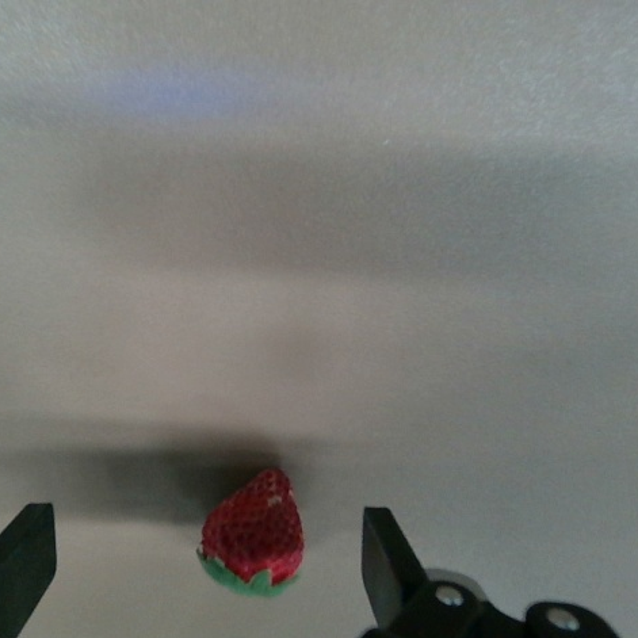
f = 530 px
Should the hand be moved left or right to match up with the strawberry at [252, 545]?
Right.
